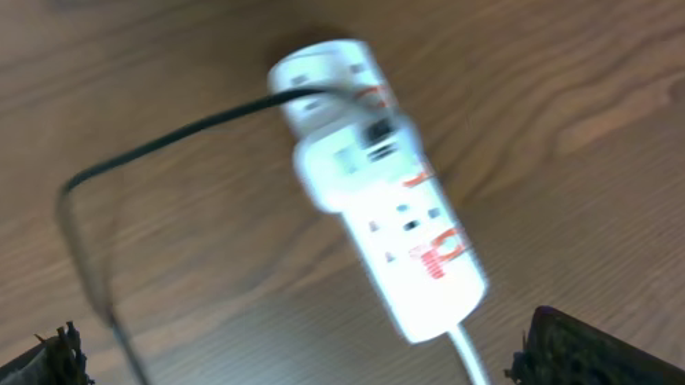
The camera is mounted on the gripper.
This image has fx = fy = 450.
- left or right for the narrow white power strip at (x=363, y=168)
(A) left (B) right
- (B)
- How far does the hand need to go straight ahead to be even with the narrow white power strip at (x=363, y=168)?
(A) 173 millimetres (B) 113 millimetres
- (A)
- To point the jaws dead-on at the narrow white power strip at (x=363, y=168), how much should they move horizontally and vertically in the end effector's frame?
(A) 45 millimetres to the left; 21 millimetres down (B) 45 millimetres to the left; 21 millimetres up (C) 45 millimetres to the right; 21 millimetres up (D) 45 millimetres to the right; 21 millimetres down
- (D)
